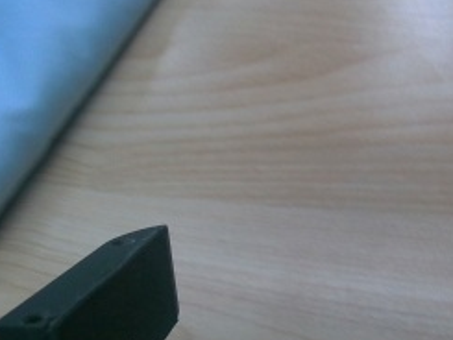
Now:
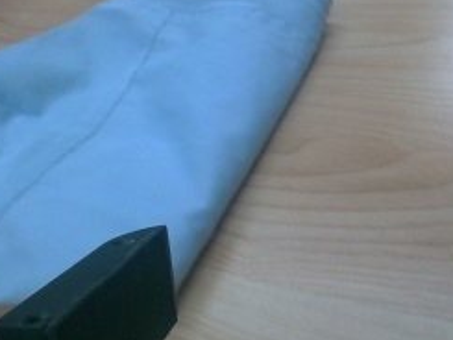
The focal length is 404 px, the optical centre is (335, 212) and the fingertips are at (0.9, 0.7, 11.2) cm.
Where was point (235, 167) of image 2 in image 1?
[75, 68]
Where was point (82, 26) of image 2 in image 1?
out of view
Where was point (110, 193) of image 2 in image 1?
out of view
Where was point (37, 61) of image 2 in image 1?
out of view
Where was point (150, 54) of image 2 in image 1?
out of view
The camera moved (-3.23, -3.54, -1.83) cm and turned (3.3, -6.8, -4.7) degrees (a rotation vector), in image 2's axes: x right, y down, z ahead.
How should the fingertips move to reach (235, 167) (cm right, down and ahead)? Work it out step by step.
Same point in image 1: (75, 68)
Lens distortion: small
Without the rotation = (75, 68) rotated by (-3.3, 6.8, 4.7) degrees = (153, 85)
Shift in x = 153 - 235 = -82 px
Pixels from centre = 153 - 335 = -182 px
Depth = (focal length * move right - pixels from centre * move ahead) / shift = (404 * (-3.23) - (-182) * (-1.83)) / (-82) = (-1304.92 - 333.06) / (-82) = -1637.98 / (-82) = 20.0 cm
Right of the camera = (x - centre x) * depth / focal length = (235 - 335) * 20.0 / 404 = -5.0 cm
Down from the camera = (y - centre y) * depth / focal length = (167 - 212) * 20.0 / 404 = -2.2 cm
Offset = (right, down, depth) - fingertips = (-5.0, -2.2, 20.0) - (0.9, 0.7, 11.2) = (-5.9, -2.9, 8.8) cm
If I closed now, would that point be between the fingertips? no
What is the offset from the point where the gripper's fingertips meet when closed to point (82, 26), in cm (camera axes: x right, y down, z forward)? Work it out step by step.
Same point in image 1: out of view, so can't triangulate
Depth: about 24.6 cm
Right of the camera: about -15.6 cm
Down from the camera: about -11.4 cm
Offset = (right, down, depth) - fingertips = (-15.6, -11.4, 24.6) - (0.9, 0.7, 11.2) = (-16.5, -12.1, 13.4) cm
If I closed now, would that point be between the fingertips? no
